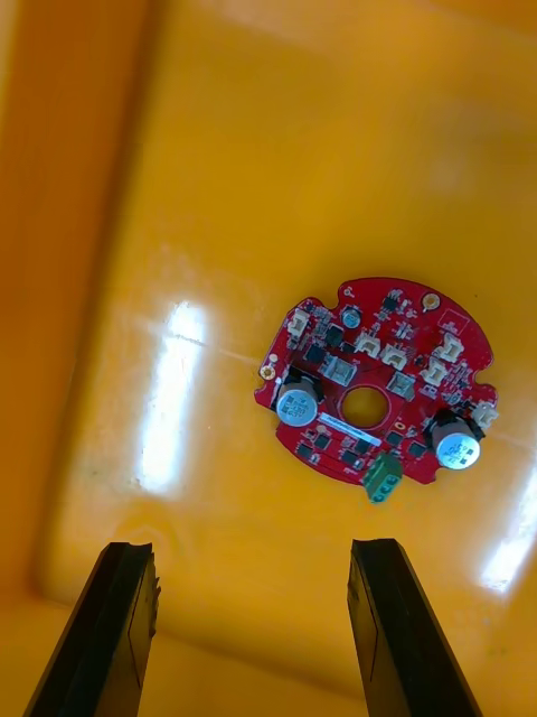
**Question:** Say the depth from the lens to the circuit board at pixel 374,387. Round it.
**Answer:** Roughly 18 centimeters

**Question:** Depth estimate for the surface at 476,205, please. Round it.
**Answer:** Roughly 17 centimeters

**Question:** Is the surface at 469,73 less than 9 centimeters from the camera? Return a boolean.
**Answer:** False

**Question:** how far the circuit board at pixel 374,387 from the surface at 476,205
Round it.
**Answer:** Roughly 8 centimeters

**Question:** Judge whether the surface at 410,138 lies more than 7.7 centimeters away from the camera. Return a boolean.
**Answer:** True

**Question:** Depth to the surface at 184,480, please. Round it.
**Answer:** Roughly 20 centimeters

